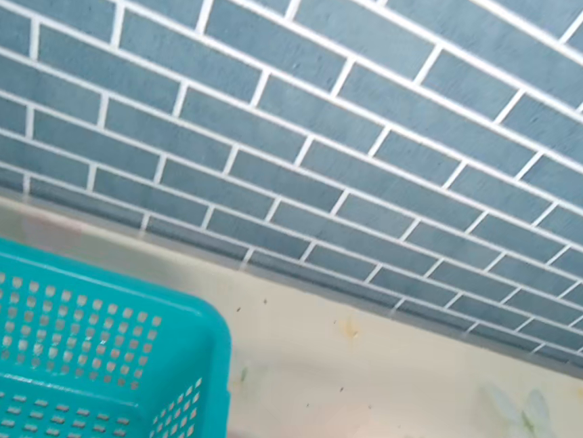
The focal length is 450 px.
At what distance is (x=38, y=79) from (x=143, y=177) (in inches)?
4.91

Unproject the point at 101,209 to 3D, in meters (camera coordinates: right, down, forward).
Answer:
(-0.210, -0.010, 0.514)

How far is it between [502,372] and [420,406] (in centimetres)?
16.6

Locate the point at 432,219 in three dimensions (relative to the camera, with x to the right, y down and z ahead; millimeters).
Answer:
(161, 2, 512)

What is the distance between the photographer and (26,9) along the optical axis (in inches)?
14.74

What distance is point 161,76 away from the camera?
1.342 ft

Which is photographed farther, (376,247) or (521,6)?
(376,247)

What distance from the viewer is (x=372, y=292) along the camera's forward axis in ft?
1.962

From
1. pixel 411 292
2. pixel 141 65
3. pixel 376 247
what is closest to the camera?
pixel 141 65

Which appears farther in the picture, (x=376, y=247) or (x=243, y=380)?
(x=376, y=247)

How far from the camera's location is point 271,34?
38.2 centimetres

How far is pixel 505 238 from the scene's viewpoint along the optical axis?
529 millimetres

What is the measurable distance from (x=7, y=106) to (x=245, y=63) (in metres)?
0.227

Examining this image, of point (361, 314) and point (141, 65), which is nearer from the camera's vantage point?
point (141, 65)

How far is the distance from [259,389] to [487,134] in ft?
1.045

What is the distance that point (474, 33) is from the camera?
37.5cm

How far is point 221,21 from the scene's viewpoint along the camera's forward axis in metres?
0.377

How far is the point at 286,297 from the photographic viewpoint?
0.524 m

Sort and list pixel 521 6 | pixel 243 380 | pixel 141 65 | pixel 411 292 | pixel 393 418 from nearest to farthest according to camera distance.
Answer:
pixel 521 6 < pixel 141 65 < pixel 243 380 < pixel 393 418 < pixel 411 292

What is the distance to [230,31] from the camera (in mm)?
382

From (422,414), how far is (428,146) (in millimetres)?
272

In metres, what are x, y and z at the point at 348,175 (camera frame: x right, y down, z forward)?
(0.060, -0.041, 0.475)

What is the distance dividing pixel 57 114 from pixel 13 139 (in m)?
0.058
